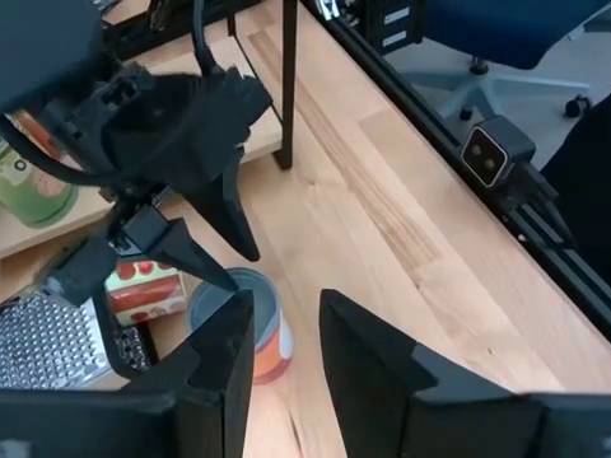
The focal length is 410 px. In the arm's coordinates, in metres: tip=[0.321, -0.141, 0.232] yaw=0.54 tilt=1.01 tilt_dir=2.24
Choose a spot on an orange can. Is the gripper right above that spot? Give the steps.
Orange can: at (273, 332)
Spot straight below the gripper: (328, 455)
Error right in the picture ~ -0.025 m
Error up in the picture ~ 0.058 m
Picture right, in the arm's axes = (cos(yaw), sin(yaw)) = (cos(0.54), sin(0.54)) = (0.858, 0.514)
Picture up, in the arm's axes = (-sin(yaw), cos(yaw)) = (-0.514, 0.858)
Move = error right * picture right + error up * picture up = -0.025 * (0.858, 0.514) + 0.058 * (-0.514, 0.858) = (-0.051, 0.037) m
Target = tip + move = (0.321, -0.141) + (-0.051, 0.037) = (0.270, -0.104) m
Length of the move = sqrt((-0.051)**2 + 0.037**2) = 0.063 m
Lined up (within 0.02 m)? 0.063 >= 0.02, so no
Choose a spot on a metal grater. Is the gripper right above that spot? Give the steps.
Metal grater: at (32, 347)
Spot straight below the gripper: (328, 455)
Error right in the picture ~ -0.212 m
Error up in the picture ~ 0.068 m
Picture right, in the arm's axes = (cos(yaw), sin(yaw)) = (cos(0.54), sin(0.54)) = (0.858, 0.514)
Picture up, in the arm's axes = (-sin(yaw), cos(yaw)) = (-0.514, 0.858)
Move = error right * picture right + error up * picture up = -0.212 * (0.858, 0.514) + 0.068 * (-0.514, 0.858) = (-0.217, -0.051) m
Target = tip + move = (0.321, -0.141) + (-0.217, -0.051) = (0.104, -0.192) m
Length of the move = sqrt((-0.217)**2 + (-0.051)**2) = 0.223 m
Lined up (within 0.02 m)? 0.223 >= 0.02, so no
